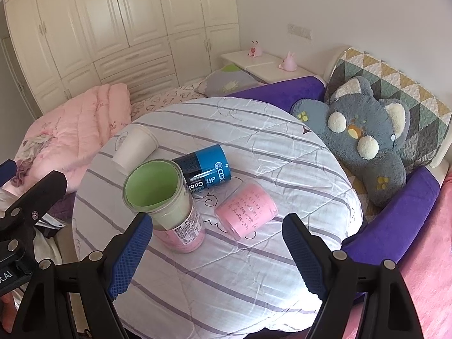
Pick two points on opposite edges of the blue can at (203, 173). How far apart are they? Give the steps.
Real span ≈ 6.3 cm
Opposite edges: (196, 151), (209, 188)
Span in pixels = √((209 - 196)² + (188 - 151)²) = 39 px
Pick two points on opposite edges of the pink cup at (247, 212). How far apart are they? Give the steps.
Real span ≈ 5.9 cm
Opposite edges: (231, 194), (260, 226)
Span in pixels = √((260 - 231)² + (226 - 194)²) = 43 px
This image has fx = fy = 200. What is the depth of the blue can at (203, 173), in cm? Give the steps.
Distance = focal length · real span / span in pixels = 200 · 6.3 / 39 = 32.3 cm
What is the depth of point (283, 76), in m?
1.193
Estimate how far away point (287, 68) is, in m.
1.223
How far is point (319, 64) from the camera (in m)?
1.107
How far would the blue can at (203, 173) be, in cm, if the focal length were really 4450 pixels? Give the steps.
Distance = focal length · real span / span in pixels = 4450 · 6.3 / 39 = 718.8 cm
